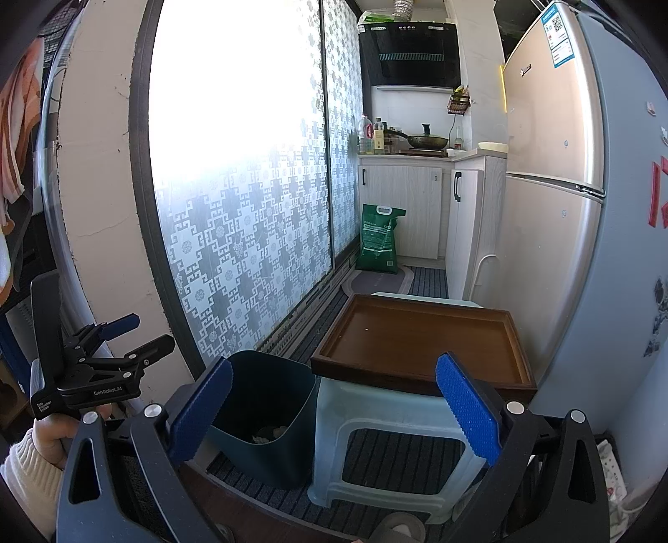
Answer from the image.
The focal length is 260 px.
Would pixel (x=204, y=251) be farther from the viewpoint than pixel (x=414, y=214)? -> no
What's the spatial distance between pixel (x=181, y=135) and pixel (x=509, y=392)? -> ~69.2 cm
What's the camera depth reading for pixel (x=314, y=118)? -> ~92.9 cm
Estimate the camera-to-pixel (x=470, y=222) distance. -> ~70.9 cm
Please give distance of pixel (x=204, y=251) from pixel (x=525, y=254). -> ~68.0 cm
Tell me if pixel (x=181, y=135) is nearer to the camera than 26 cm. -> no
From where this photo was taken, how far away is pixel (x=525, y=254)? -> ~38.6 cm
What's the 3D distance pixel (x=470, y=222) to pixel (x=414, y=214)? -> ~84.8 cm
